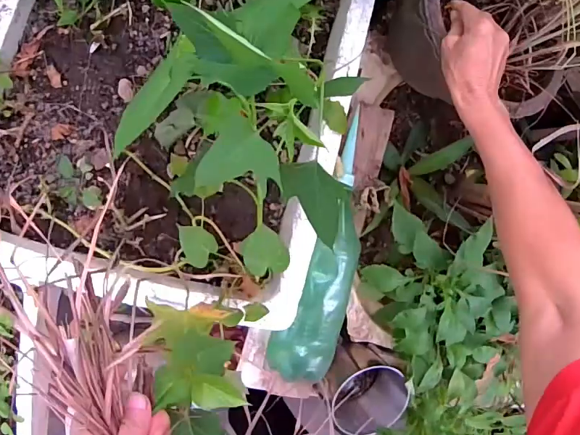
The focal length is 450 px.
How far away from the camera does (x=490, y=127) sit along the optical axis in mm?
354

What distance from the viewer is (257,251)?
39.6cm

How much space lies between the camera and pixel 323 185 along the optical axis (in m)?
0.314

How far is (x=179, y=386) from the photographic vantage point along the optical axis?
1.019ft

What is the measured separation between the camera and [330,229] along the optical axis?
1.097 feet

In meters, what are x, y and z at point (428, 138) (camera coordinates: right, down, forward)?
(0.247, -0.139, 0.762)

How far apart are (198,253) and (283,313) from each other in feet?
0.458

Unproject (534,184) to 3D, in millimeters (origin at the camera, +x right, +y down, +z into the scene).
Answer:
(197, -24, 321)

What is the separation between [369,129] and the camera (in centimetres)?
62.7

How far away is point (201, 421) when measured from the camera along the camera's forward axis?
1.051ft

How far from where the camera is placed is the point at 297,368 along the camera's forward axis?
1.995 feet

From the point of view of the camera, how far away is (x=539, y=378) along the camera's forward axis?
26.0cm

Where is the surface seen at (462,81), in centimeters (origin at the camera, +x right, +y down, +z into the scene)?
(15.8, -12.4, 37.4)
